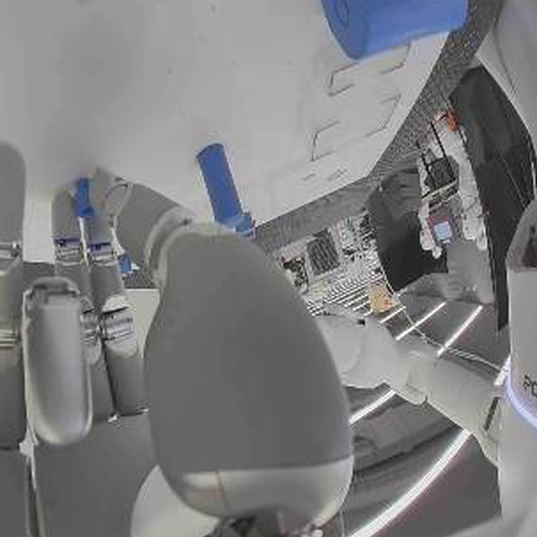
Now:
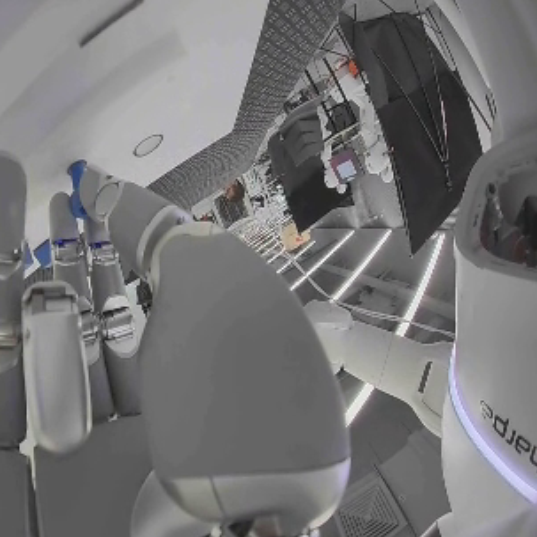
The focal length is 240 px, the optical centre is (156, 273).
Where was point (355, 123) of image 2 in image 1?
[453, 181]
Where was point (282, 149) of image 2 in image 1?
[380, 201]
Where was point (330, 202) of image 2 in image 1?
[424, 266]
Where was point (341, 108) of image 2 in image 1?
[440, 164]
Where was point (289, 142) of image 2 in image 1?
[388, 194]
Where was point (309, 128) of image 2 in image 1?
[408, 181]
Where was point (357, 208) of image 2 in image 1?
[450, 276]
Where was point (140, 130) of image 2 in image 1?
[343, 152]
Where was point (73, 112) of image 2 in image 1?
[337, 131]
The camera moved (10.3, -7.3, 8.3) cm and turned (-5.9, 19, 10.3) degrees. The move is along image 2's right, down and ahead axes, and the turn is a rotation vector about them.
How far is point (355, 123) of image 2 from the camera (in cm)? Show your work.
Match in image 1: (453, 181)
Lens distortion: too large to triangulate
Estimated depth ≈ 140.8 cm
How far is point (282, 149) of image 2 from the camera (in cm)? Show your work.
Match in image 1: (380, 201)
Lens distortion: too large to triangulate
Estimated depth ≈ 165.4 cm
